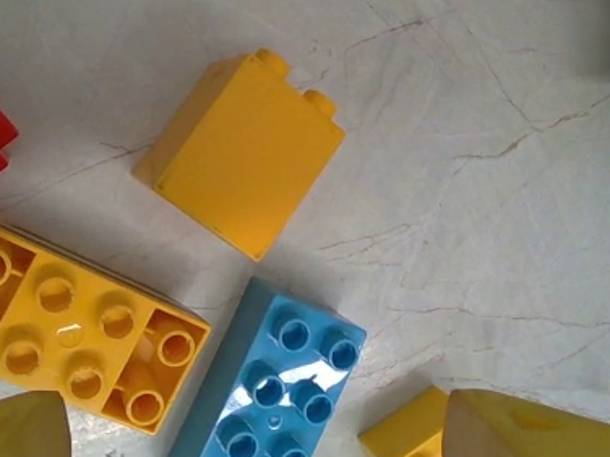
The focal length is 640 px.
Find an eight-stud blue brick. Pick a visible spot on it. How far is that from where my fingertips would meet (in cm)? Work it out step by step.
Where the fingertips would meet: pixel (255, 426), depth ≈ 9.3 cm
Eight-stud blue brick: pixel (263, 407), depth ≈ 16.4 cm
Forward = object depth − fingertip depth = 16.4 − 9.3 = 7.1 cm
Right of the fingertips ≈ 0.3 cm
Down from the fingertips ≈ 2.2 cm
Total distance = √(forward² + right² + down²) = √(7.1² + 0.3² + 2.2²) = 7.4 cm
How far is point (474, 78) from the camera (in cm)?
20.3
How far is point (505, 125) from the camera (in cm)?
20.9
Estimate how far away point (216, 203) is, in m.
0.15
